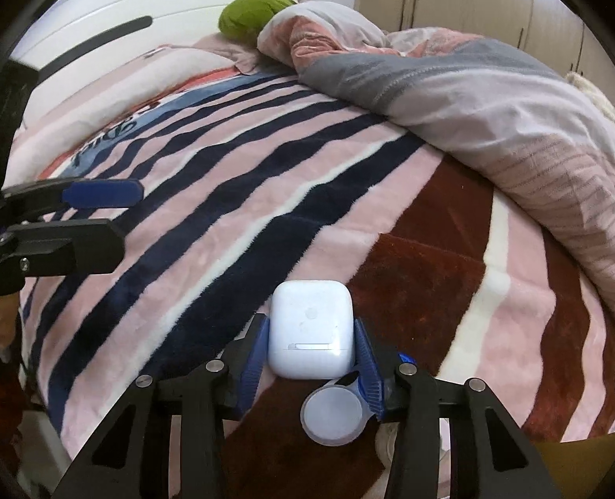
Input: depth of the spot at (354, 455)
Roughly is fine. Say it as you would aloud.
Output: eight centimetres
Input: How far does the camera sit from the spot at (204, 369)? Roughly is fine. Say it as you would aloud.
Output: seven centimetres
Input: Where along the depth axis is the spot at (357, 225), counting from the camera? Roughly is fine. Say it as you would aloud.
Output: sixteen centimetres
